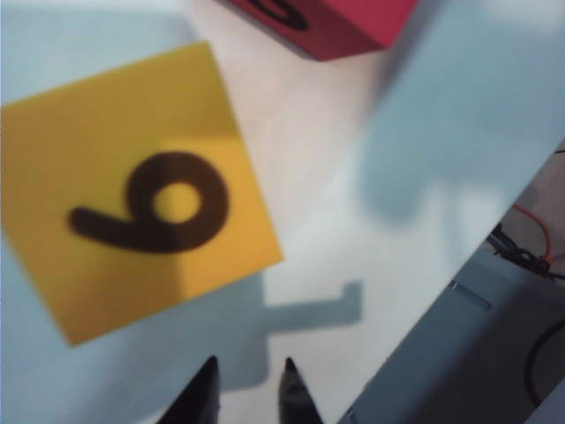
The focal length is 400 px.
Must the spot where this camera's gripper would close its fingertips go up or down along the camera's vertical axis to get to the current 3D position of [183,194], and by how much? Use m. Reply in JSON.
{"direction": "up", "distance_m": 0.042}

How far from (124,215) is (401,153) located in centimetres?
10.2

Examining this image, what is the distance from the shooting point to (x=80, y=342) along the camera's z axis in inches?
3.49

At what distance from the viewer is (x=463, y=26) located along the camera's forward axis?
5.47 inches

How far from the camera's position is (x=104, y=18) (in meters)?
0.12

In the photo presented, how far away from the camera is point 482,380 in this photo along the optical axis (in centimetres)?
39.7

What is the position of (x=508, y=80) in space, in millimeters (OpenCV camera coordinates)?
(81, -49, 148)

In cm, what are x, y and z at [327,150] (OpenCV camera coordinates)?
(1.3, -2.2, 14.1)

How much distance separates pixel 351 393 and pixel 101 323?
0.12m

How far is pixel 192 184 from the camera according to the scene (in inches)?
3.29

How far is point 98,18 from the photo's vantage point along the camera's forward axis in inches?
4.57

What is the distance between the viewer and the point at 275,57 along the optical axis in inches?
5.08

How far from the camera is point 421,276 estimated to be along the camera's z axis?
6.49 inches

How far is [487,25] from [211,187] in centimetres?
11.9

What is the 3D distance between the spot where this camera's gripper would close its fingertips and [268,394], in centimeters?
8.0

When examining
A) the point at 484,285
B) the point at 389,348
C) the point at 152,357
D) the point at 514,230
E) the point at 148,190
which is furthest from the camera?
the point at 514,230

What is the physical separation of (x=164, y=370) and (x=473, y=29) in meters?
0.17

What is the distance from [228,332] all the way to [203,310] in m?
0.01

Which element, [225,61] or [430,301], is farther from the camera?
[430,301]

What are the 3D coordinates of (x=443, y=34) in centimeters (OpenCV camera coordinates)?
(5.3, -6.1, 13.8)

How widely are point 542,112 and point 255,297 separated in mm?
131

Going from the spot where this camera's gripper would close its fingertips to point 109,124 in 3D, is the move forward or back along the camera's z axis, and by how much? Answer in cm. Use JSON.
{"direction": "back", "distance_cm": 1.7}

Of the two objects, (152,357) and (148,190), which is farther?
(152,357)

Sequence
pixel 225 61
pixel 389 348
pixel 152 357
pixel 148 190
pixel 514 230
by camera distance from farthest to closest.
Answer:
pixel 514 230, pixel 389 348, pixel 152 357, pixel 225 61, pixel 148 190

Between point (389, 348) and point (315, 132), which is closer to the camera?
point (315, 132)

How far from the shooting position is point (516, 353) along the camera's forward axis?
0.39 meters

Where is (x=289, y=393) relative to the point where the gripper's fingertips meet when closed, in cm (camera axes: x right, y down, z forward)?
(0.9, -0.1, -1.2)
